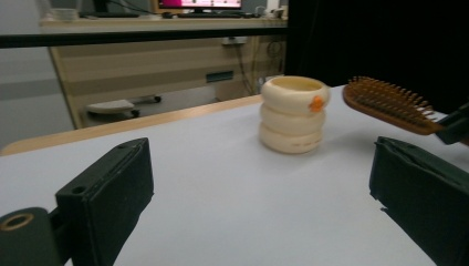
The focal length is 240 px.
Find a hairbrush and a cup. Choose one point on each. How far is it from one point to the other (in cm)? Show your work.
Hairbrush: at (389, 102), depth ≈ 33.9 cm
Cup: at (295, 94), depth ≈ 32.4 cm
Gap across the image ≈ 13.8 cm
Depth gap = 33.9 − 32.4 = 1.5 cm
Total distance = √(gap across the image² + depth gap²) = √(13.8² + 1.5²) = 13.9 cm
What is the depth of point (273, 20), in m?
1.678
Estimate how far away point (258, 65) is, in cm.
178.4
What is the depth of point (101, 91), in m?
1.330
